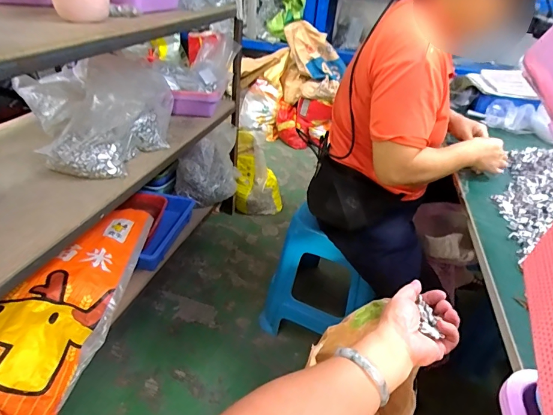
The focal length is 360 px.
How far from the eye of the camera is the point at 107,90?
0.924 meters

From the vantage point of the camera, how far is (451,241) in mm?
979

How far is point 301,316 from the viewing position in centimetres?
120.9

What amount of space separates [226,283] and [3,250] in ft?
2.738

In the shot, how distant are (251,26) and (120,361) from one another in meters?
1.351

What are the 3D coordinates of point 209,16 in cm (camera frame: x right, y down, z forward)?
(-22.6, -64.0, 119.5)

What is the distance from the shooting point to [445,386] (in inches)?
42.45

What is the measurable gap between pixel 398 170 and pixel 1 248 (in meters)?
0.850

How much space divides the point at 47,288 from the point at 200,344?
0.546m

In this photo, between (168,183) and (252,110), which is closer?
(168,183)

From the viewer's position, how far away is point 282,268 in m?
1.160

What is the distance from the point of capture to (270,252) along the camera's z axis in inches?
66.56

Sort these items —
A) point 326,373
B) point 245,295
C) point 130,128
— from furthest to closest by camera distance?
point 245,295 > point 130,128 > point 326,373

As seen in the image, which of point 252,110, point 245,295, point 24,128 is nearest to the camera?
point 24,128

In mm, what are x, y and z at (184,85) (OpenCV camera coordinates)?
(-356, -472, 1377)

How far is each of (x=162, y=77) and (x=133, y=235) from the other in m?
0.582

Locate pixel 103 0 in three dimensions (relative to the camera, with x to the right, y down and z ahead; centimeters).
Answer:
(-43.6, -52.1, 89.8)

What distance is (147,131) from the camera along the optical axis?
1096 millimetres

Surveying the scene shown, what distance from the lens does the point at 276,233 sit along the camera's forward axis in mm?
1803

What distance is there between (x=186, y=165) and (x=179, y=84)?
0.343 m

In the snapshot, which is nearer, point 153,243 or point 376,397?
point 376,397

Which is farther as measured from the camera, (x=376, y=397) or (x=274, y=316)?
(x=274, y=316)

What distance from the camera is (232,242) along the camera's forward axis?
172.9cm
